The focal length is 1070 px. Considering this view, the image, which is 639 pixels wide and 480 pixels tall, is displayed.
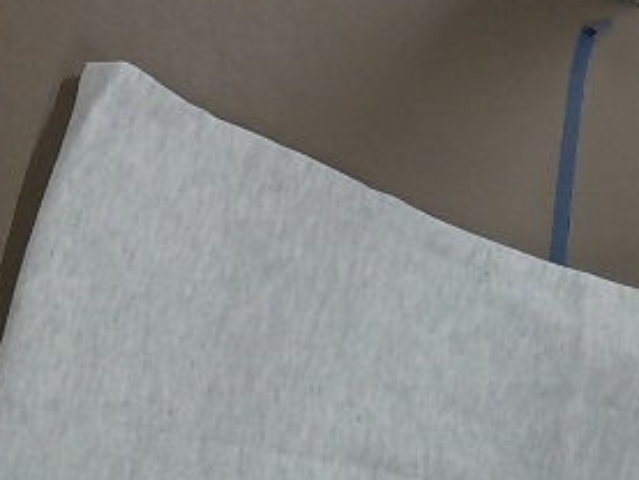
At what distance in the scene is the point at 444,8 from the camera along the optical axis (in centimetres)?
49.0

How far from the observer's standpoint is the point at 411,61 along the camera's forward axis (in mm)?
470

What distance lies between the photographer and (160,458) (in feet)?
1.163

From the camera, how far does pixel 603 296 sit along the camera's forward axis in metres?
0.504

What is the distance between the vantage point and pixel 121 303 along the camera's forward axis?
0.357 meters

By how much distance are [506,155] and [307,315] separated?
0.139 meters

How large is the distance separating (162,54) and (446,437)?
0.609ft

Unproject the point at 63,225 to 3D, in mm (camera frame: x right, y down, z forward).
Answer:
(-84, -5, 347)

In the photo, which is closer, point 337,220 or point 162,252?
point 162,252

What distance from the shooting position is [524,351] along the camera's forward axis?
46.8cm

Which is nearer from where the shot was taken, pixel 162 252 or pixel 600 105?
pixel 162 252

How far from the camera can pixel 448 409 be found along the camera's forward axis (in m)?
0.439

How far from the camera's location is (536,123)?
20.03 inches

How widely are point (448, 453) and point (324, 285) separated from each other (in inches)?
3.33

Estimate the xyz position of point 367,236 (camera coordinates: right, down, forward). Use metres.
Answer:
(0.019, -0.001, 0.431)

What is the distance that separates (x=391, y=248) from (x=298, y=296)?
0.171 ft

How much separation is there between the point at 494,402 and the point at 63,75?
220mm

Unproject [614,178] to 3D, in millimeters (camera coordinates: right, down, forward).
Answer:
(138, -29, 533)

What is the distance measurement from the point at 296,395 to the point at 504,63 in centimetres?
19.8

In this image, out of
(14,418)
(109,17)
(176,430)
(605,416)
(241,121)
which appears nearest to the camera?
(14,418)

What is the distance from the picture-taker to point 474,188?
0.476 m

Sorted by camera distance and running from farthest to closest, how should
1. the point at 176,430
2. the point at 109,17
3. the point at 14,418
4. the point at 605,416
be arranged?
the point at 605,416, the point at 109,17, the point at 176,430, the point at 14,418

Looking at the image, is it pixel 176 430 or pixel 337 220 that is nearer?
pixel 176 430
